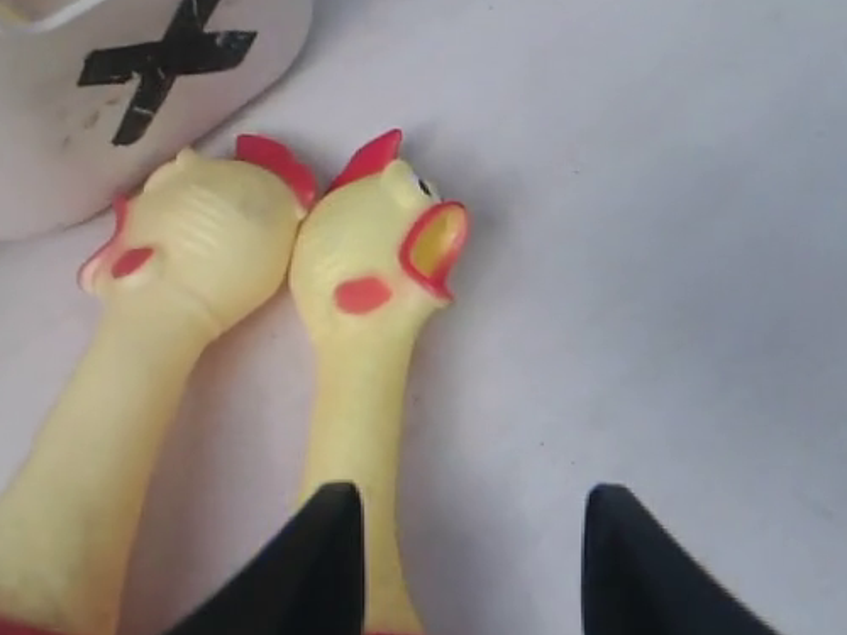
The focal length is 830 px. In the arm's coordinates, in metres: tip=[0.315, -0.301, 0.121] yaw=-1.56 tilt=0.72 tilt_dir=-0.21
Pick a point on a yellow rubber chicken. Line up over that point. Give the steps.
Yellow rubber chicken: pixel (378, 246)
Where the gripper would land: (403, 573)
Gap right in the image ≈ -0.009 m
Gap up in the image ≈ 0.089 m
Image right, in the arm's axes = (cos(yaw), sin(yaw)) = (cos(-1.56), sin(-1.56)) = (0.011, -1.000)
Image up, in the arm's axes = (-sin(yaw), cos(yaw)) = (1.000, 0.011)
Move = gap right × image right + gap up × image up = -0.009 × (0.011, -1.000) + 0.089 × (1.000, 0.011) = (0.089, 0.010) m
Goal = tip + move = (0.315, -0.301) + (0.089, 0.010) = (0.404, -0.291) m
Length of the move = √(0.089² + 0.010²) = 0.090 m
Lined up already (within 0.02 m)? 0.090 ≥ 0.02, so no
